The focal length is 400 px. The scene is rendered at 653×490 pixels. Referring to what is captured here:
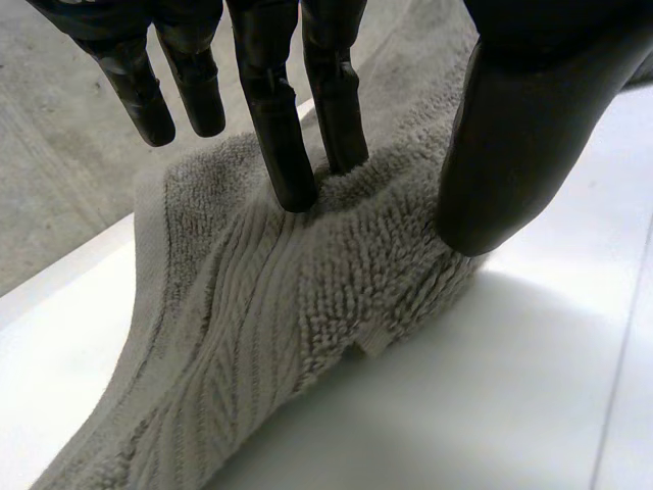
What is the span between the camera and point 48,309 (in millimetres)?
335

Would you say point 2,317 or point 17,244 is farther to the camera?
point 17,244

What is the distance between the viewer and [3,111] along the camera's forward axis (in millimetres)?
436

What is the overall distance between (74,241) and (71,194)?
0.188 feet

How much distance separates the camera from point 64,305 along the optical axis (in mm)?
329

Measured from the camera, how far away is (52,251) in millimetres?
471

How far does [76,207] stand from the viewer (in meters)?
0.49

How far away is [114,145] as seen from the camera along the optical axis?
0.52 m

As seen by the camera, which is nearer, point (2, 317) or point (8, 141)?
point (2, 317)

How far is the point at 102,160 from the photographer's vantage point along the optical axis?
1.662 ft

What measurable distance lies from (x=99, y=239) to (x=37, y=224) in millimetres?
67

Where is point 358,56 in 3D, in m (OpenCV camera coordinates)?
(0.066, -0.405, 0.842)

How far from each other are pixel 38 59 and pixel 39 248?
0.713ft

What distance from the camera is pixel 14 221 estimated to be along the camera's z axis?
44.6 centimetres

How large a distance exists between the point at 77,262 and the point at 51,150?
146 millimetres

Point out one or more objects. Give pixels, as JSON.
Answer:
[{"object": "towel", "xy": [295, 305]}]

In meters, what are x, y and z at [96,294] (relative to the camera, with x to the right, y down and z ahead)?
(-0.191, 0.038, 0.329)
